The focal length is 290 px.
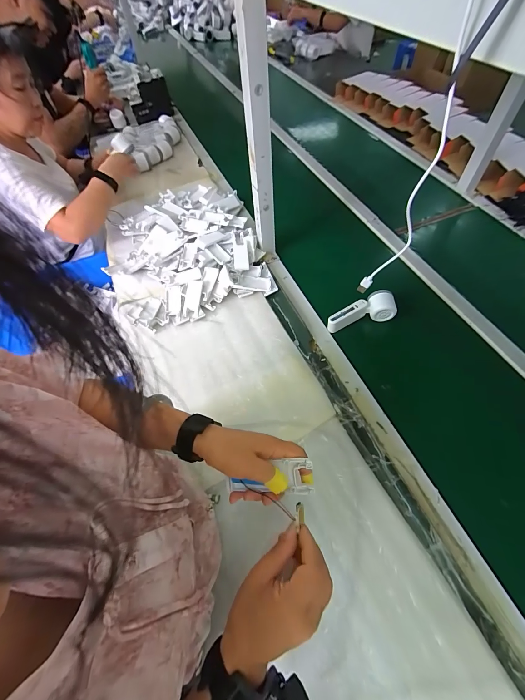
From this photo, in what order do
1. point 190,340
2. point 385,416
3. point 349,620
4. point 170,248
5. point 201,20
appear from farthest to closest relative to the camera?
point 201,20 → point 170,248 → point 190,340 → point 385,416 → point 349,620

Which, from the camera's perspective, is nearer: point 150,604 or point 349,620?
point 150,604

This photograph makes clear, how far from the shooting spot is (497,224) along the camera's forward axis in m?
0.846

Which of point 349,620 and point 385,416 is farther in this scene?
point 385,416

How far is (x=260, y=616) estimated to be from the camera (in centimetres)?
26.2

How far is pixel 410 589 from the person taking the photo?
1.404 ft

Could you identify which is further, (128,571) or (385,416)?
(385,416)

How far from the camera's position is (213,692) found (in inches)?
9.96

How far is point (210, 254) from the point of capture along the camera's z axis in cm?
78.2

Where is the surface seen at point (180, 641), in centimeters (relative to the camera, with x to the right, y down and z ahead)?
(-6.4, 22.9, 23.0)

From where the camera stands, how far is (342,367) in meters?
0.637

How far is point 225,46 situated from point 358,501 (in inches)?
107.91

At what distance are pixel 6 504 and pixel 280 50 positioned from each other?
2.450 metres

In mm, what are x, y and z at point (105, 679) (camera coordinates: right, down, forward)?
(-101, 212, 188)

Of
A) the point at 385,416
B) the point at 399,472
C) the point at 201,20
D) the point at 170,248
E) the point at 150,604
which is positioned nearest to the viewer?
the point at 150,604

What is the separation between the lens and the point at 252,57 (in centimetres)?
51.5

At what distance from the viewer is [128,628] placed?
20.5 centimetres

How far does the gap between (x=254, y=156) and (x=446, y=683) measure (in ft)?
3.000

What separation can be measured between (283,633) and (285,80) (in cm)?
225.1

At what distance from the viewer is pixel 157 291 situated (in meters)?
0.771

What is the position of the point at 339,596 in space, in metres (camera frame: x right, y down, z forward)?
(0.113, 0.359, 0.426)

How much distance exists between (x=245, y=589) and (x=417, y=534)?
0.329 metres

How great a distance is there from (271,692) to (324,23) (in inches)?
106.75
